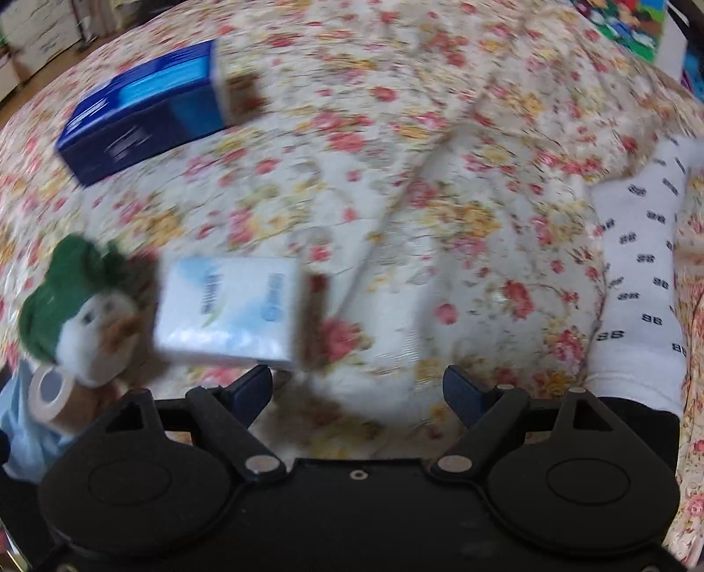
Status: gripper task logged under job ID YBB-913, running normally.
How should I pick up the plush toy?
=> Grip its soft body gently
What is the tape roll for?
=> Sticking or fastening things together
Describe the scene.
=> A floral cloth covers the surface, with a dark blue box, a white plastic-wrapped pack, a plush toy with a green top and a tape roll on the left. A white sock with dark printed marks is on the right. Black gripper parts fill the bottom of the view.
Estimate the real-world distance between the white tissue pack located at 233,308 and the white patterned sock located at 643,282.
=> approx. 0.277 m
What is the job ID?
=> The job ID is YBB-913.
